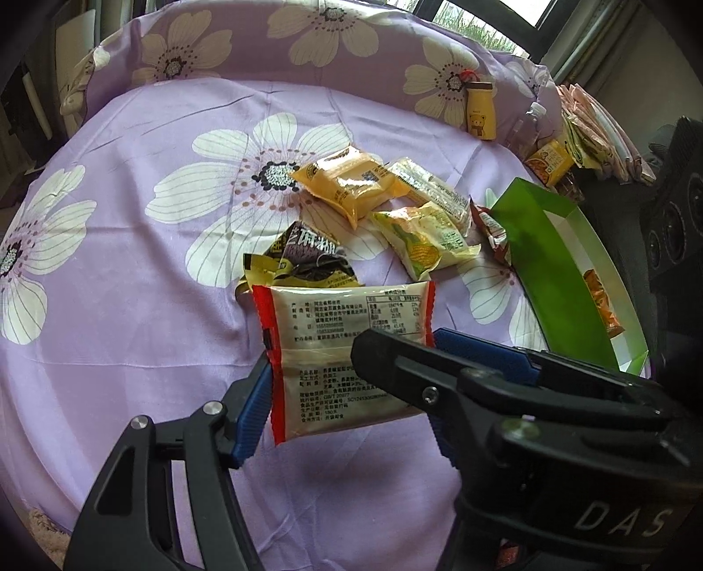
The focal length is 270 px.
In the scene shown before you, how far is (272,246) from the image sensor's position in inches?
6.25

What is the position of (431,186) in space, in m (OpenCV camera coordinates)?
(0.090, -0.114, 0.281)

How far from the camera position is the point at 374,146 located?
1.046 feet

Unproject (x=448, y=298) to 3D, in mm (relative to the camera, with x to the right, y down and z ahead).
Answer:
(84, 9, 224)

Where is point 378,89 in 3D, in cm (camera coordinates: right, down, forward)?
(5.3, -40.2, 43.8)

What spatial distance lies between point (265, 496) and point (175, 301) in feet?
0.446

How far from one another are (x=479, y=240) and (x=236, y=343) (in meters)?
0.262

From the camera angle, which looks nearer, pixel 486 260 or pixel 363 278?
pixel 363 278

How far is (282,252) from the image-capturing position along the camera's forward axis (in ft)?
0.507

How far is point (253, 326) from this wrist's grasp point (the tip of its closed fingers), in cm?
7.3

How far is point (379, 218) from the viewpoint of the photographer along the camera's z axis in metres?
0.228

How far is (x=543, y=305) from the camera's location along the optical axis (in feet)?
0.785

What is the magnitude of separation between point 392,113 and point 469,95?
234 mm

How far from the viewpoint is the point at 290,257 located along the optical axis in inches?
5.63

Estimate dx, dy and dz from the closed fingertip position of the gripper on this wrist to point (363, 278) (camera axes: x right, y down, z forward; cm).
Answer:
(0.9, -4.2, 8.0)

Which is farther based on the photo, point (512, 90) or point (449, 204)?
point (512, 90)

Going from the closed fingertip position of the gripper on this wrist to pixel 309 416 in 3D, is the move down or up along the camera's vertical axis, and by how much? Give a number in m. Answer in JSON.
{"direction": "down", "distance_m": 0.021}

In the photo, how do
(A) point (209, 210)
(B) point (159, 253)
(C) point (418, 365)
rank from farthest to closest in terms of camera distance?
(A) point (209, 210) > (B) point (159, 253) > (C) point (418, 365)

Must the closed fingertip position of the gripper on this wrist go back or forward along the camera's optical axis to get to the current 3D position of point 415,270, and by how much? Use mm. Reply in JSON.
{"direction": "forward", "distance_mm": 80}

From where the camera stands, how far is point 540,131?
18.96 inches

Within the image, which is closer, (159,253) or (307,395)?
(307,395)

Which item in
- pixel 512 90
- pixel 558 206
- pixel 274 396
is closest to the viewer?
pixel 274 396

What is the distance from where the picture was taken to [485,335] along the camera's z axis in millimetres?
216

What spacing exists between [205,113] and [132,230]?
210mm

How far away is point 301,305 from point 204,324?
0.086 metres

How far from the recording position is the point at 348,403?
0.366 ft

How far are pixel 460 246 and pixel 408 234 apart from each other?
0.060 m
